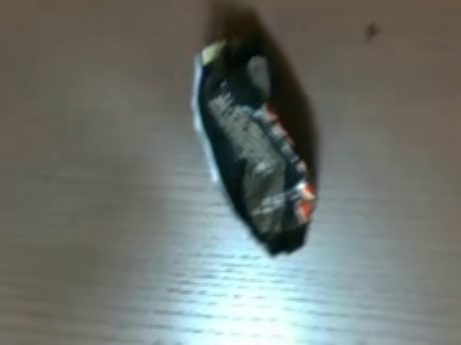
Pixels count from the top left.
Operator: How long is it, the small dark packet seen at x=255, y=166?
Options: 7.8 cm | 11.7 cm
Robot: 7.8 cm
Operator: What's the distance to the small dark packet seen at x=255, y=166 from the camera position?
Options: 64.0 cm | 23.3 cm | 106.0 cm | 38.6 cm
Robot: 23.3 cm
